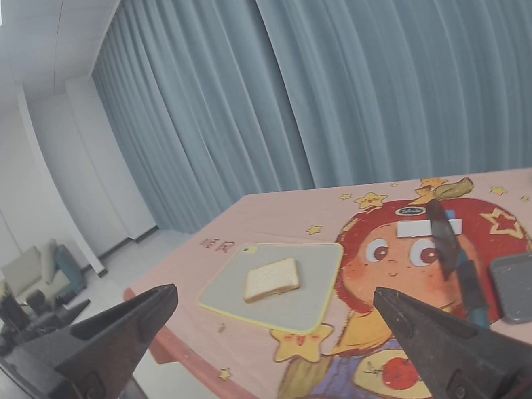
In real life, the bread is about 10 centimetres long.
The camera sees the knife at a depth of 21 centimetres.
